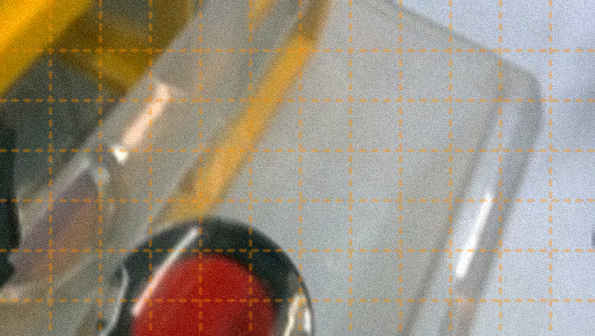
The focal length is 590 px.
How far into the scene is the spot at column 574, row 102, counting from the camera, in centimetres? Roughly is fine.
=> 39 cm.
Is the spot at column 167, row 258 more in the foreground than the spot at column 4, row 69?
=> No.
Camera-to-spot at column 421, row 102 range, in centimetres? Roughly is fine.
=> 16 cm.
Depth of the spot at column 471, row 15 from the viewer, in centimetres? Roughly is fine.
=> 41 cm.
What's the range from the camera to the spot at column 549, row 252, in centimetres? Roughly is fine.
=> 34 cm.
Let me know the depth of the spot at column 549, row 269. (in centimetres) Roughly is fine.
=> 34 cm.
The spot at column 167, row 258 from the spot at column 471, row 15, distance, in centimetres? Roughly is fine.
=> 32 cm.
